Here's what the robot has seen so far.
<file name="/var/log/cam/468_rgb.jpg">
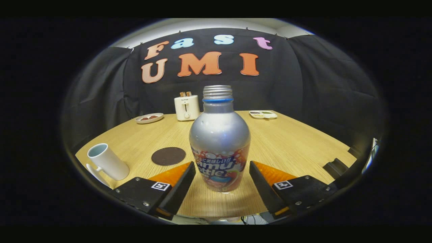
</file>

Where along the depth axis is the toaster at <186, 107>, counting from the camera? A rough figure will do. ~56 centimetres
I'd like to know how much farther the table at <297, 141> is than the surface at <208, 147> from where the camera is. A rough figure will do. ~20 centimetres
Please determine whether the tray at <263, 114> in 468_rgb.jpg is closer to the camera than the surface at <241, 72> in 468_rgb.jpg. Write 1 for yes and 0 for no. 1
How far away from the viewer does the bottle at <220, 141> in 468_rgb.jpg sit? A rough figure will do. ~10 centimetres
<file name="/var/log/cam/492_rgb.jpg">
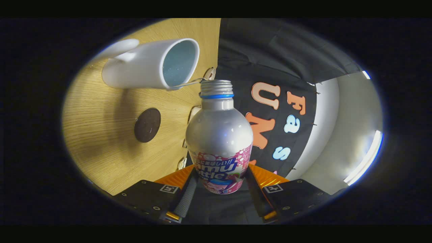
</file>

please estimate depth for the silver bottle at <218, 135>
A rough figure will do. ~9 centimetres
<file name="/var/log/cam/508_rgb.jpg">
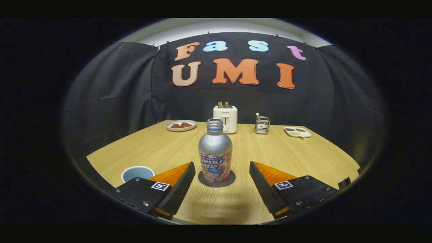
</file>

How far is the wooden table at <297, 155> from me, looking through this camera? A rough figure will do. ~34 centimetres
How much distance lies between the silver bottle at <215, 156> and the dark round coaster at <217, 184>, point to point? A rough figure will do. ~11 centimetres
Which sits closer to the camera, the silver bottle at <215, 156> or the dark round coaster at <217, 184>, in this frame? the silver bottle
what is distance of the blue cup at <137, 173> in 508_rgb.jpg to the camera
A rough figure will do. ~16 centimetres
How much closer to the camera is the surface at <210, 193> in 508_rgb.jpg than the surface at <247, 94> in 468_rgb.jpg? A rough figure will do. 60 centimetres
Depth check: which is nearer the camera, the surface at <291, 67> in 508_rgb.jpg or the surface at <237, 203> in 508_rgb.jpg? the surface at <237, 203> in 508_rgb.jpg
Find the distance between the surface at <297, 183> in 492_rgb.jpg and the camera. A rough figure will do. ~7 centimetres
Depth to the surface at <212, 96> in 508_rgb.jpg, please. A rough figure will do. ~79 centimetres
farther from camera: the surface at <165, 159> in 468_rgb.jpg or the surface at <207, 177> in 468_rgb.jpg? the surface at <165, 159> in 468_rgb.jpg
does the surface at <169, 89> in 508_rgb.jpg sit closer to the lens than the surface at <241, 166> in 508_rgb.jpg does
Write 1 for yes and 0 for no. 0
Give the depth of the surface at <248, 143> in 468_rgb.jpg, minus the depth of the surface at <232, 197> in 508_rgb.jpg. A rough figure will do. -9 centimetres
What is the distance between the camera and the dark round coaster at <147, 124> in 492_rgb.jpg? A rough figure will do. ~21 centimetres
